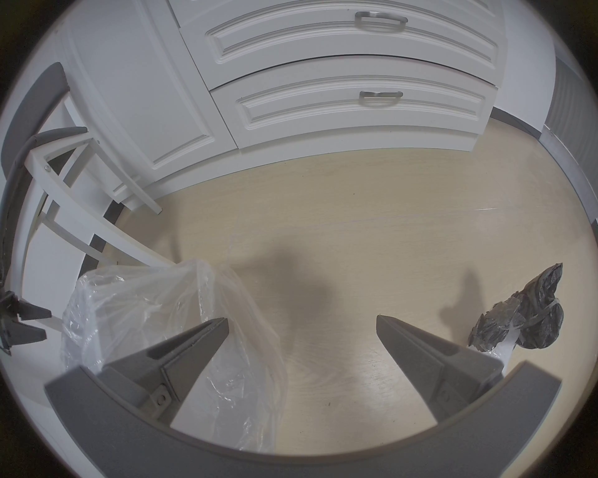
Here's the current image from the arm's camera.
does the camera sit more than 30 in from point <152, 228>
No
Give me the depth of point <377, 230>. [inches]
Its depth is about 11.9 in.
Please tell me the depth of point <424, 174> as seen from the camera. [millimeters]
About 347 mm.
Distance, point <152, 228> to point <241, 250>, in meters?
Straight line: 0.463 m.
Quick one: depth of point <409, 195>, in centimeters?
It's about 32.6 cm away.
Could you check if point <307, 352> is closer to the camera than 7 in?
No
